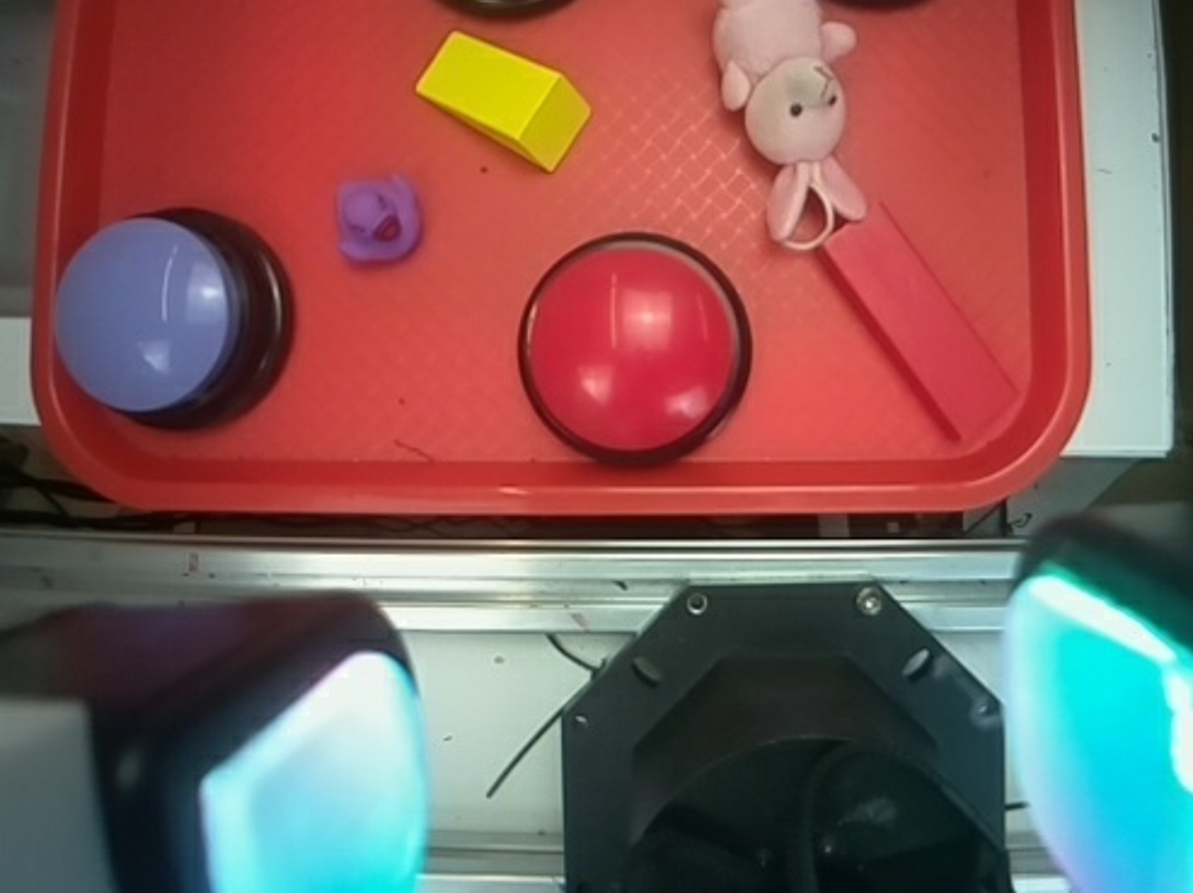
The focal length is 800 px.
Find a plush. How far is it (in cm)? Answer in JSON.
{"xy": [773, 39], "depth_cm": 27.7}
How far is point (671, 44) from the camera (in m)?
0.307
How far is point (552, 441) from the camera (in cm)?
29.5
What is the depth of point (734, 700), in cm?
23.2
